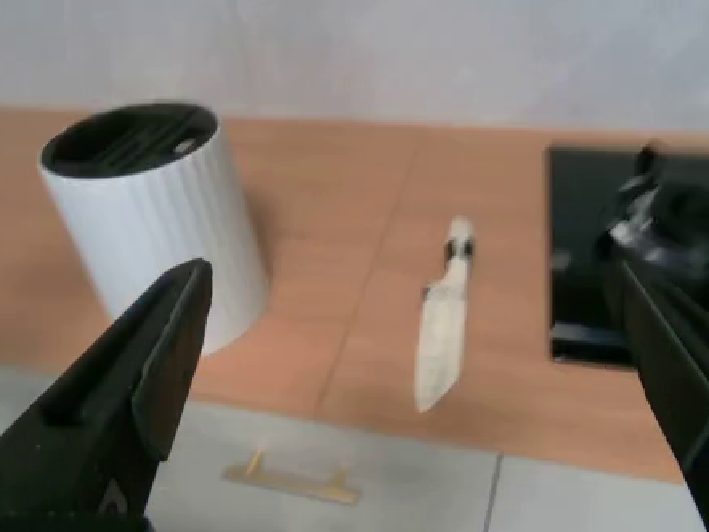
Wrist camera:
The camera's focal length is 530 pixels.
estimated width of the knife - 45 mm
nearest pick (the holder, the knife) - The holder
